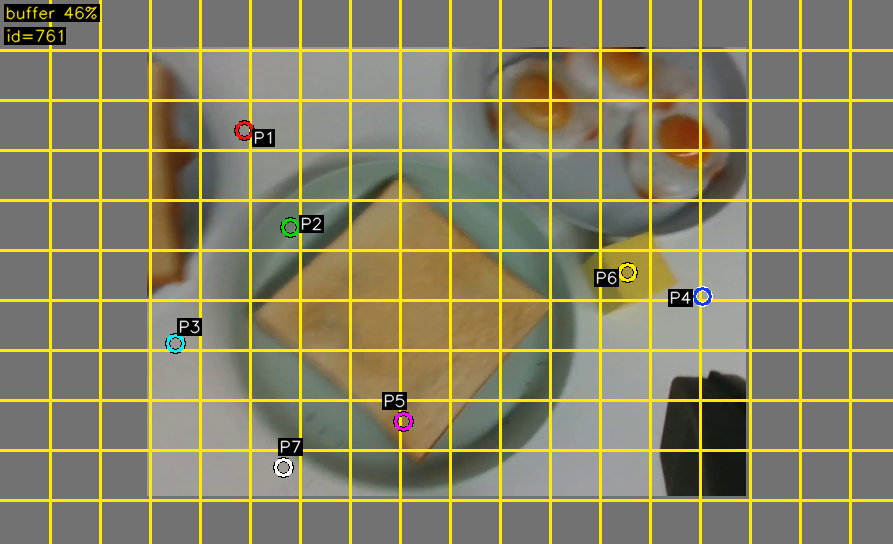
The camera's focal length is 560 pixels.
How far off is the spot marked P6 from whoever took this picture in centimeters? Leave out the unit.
31.3
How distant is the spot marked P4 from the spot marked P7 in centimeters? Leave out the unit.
26.9
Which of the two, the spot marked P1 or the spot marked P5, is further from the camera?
spot marked P1
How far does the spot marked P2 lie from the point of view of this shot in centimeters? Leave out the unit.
33.3
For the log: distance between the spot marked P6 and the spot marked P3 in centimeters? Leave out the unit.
25.3
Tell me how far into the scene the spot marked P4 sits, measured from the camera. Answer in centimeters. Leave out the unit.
35.1
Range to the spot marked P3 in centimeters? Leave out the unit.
32.1
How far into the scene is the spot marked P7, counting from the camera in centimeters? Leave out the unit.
30.8
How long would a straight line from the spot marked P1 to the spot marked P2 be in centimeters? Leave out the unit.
7.5
